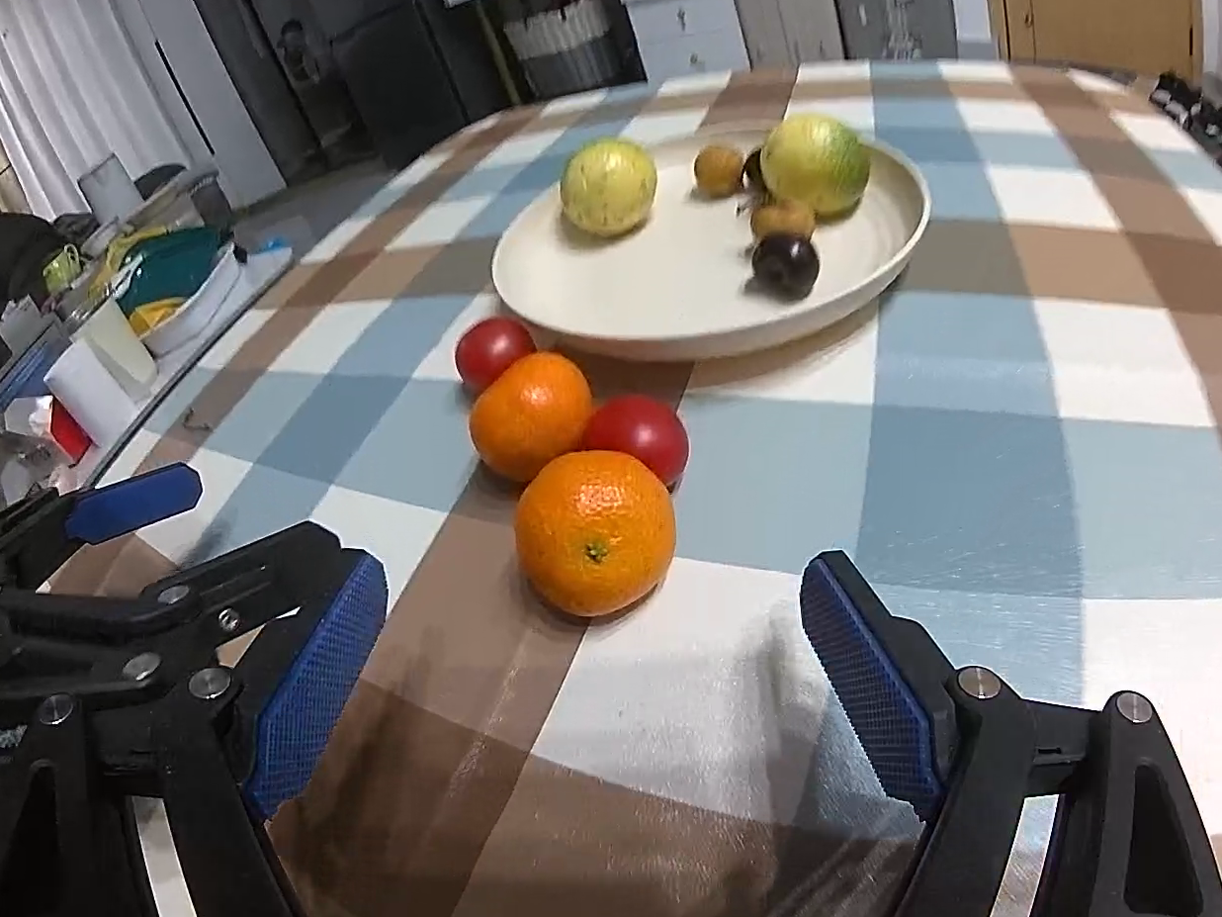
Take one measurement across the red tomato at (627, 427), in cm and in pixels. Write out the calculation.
Real size ~ 2.9 cm
Endpoints: (595, 413), (688, 454)
Size in the image = sqrt((688 - 595)**2 + (454 - 413)**2) = 102 px
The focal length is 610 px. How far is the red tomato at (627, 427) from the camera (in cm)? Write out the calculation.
Depth = focal length * real size / size in the image = 610 * 2.9 / 102 = 17.3 cm
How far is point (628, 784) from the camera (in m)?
0.121
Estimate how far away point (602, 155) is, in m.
0.278
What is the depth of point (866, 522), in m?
0.153
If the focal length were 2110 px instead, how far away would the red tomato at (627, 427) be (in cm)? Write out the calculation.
Depth = focal length * real size / size in the image = 2110 * 2.9 / 102 = 60.0 cm
